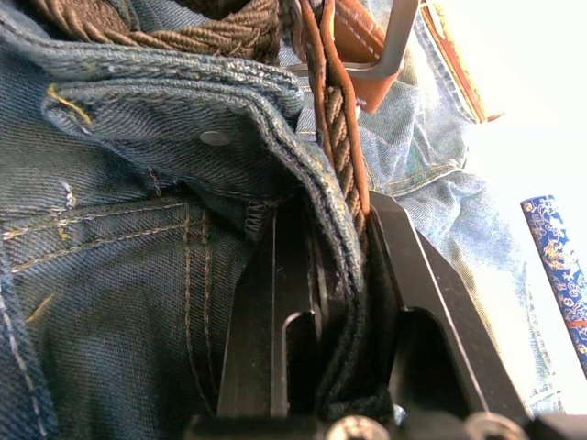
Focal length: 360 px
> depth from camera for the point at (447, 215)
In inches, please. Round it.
approximately 10 inches
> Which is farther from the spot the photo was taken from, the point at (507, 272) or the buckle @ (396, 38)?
the point at (507, 272)
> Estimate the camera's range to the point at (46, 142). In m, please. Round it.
approximately 0.09 meters
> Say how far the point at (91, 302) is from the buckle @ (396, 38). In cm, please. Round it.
approximately 10 centimeters
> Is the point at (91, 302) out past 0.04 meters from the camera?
yes
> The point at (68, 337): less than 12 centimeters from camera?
yes
